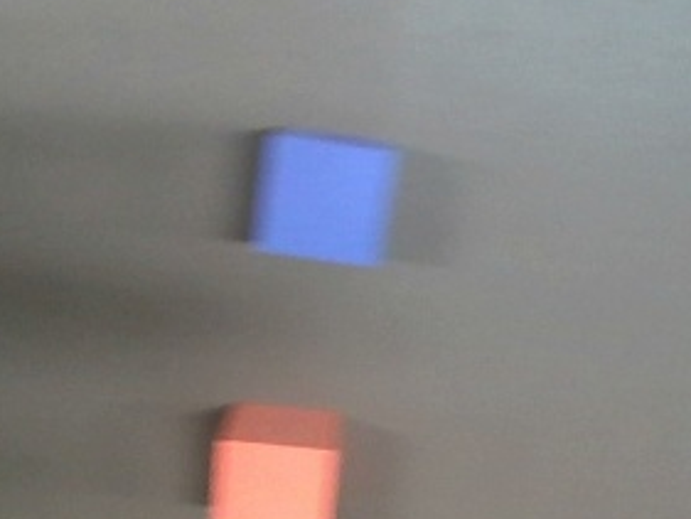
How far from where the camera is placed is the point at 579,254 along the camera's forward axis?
546 mm

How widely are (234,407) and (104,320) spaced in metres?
0.09

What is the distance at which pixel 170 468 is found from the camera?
0.59 meters

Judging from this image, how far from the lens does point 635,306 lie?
0.55 m

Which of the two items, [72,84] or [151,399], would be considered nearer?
[72,84]

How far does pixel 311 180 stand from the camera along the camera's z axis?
47.9 centimetres

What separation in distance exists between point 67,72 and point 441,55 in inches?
8.10

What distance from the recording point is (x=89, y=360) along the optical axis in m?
0.57

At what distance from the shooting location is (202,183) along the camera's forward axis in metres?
0.54

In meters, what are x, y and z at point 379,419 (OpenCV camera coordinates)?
(0.021, 0.097, 0.574)

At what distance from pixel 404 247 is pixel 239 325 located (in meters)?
0.11

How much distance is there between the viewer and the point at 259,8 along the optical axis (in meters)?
0.52

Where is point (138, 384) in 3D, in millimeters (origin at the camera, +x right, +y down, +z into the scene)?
(-125, 77, 574)

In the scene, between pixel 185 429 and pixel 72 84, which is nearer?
pixel 72 84

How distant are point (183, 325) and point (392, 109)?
176 millimetres

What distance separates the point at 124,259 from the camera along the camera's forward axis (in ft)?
1.82

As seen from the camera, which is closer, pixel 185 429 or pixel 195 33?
pixel 195 33

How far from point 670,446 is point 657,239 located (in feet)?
0.42

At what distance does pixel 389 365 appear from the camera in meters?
0.57

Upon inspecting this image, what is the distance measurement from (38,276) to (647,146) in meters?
0.36

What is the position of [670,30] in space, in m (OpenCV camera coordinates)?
(0.174, -0.122, 0.517)
